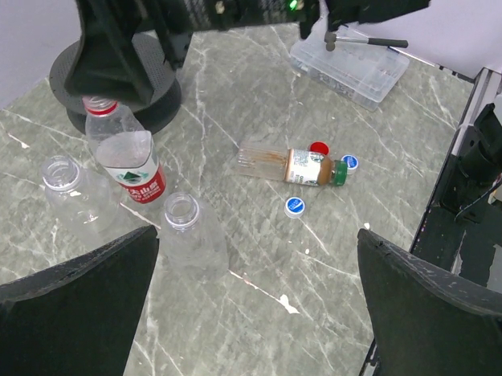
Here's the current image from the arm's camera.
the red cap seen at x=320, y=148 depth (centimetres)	59.3
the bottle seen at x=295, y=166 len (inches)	7.2
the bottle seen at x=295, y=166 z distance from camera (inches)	20.8
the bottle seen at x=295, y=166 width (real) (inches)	1.9
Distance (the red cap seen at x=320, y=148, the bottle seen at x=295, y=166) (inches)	3.5
